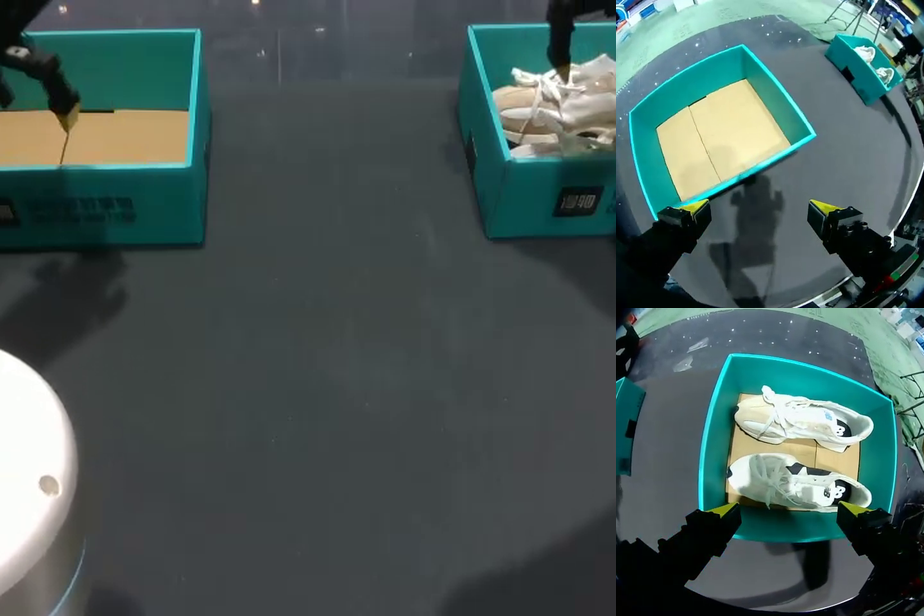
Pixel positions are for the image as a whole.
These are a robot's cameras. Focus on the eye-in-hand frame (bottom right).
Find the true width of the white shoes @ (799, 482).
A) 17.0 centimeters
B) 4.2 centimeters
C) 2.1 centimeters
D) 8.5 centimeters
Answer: D) 8.5 centimeters
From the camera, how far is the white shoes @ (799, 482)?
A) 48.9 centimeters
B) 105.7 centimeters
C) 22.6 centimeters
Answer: C) 22.6 centimeters
